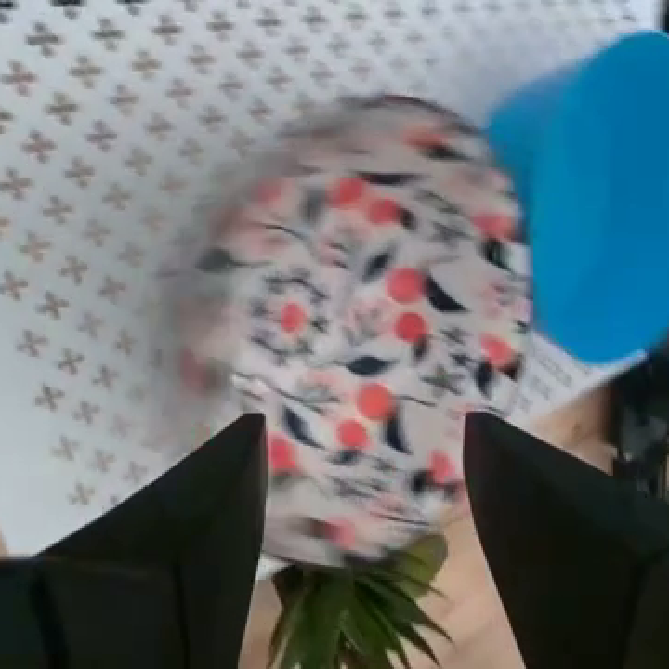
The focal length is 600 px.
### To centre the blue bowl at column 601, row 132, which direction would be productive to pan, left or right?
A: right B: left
A

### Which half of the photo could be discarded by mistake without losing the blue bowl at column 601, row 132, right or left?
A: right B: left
B

